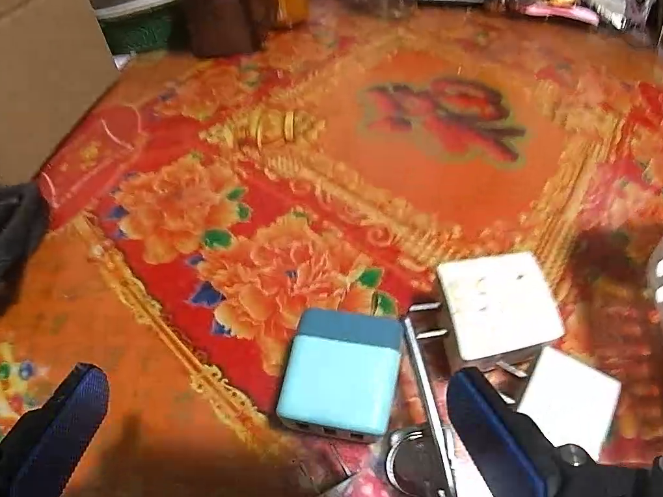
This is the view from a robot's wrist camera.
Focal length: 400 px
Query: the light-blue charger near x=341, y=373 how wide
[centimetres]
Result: ~4.3 cm
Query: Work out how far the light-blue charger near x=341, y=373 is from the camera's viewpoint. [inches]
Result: ~5.6 in
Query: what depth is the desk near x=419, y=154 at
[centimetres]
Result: ~25.7 cm
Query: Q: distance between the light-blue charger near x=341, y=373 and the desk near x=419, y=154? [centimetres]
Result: ~17.7 cm
